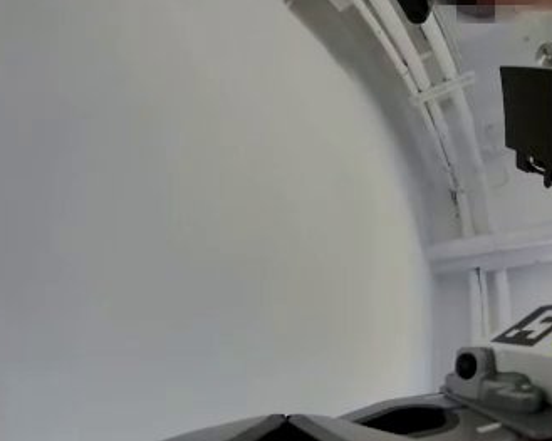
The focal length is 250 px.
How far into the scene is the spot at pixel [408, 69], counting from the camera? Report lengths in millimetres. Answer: 1483 millimetres.
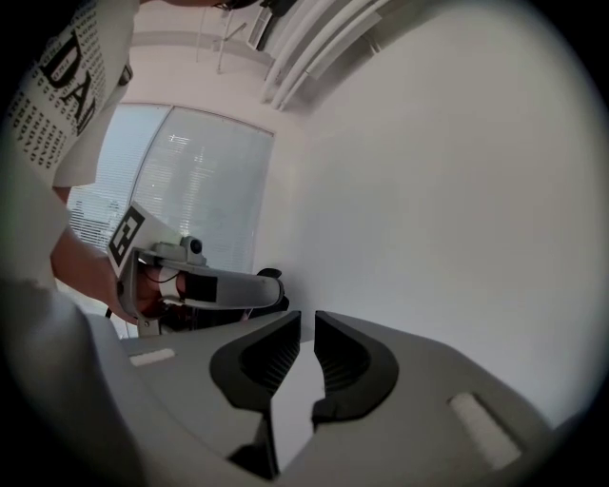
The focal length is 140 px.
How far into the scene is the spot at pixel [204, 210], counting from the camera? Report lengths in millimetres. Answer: 1079 millimetres.
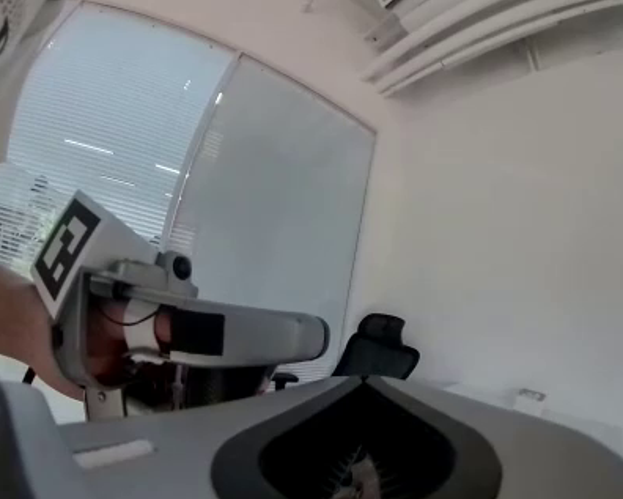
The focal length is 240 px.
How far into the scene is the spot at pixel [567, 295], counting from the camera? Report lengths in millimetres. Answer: 694 millimetres.
